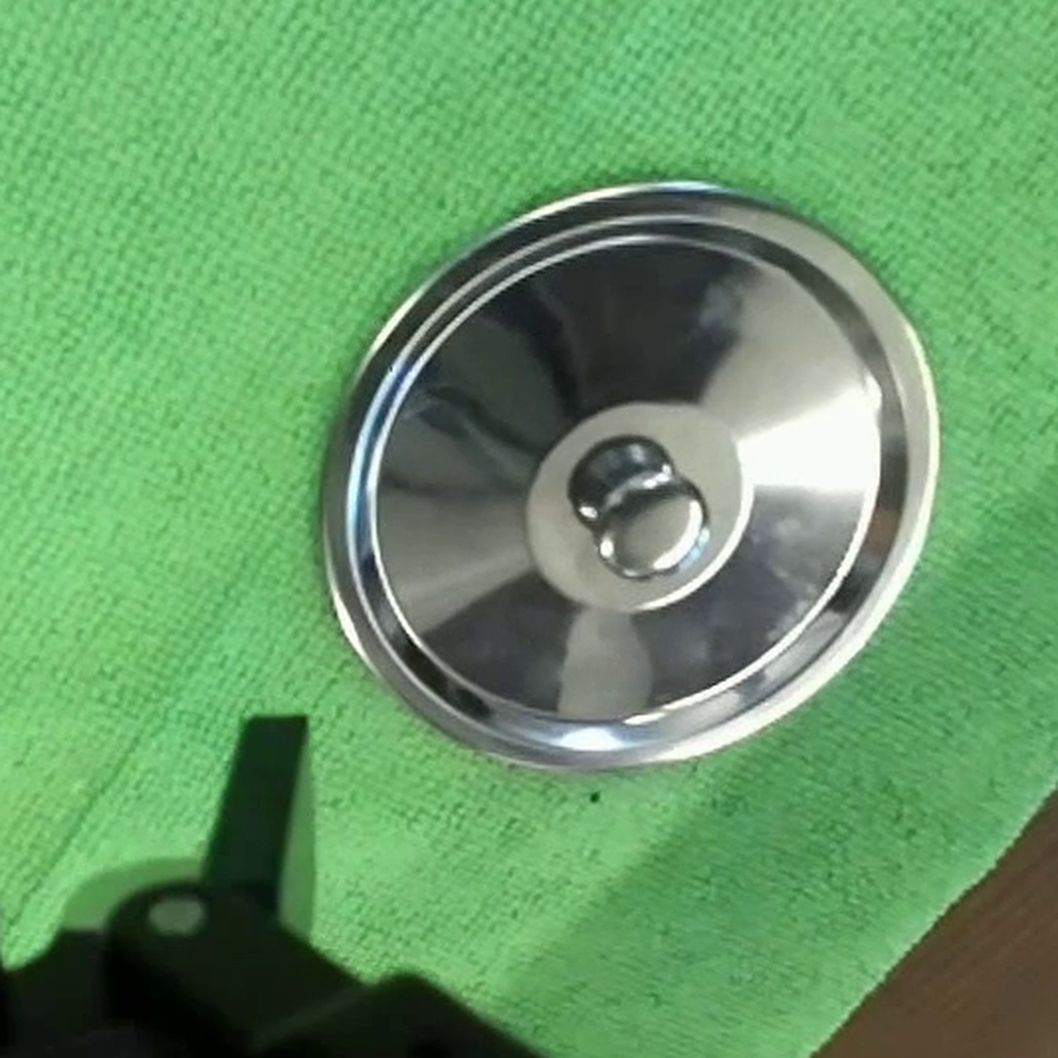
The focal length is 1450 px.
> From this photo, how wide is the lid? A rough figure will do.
9 cm.
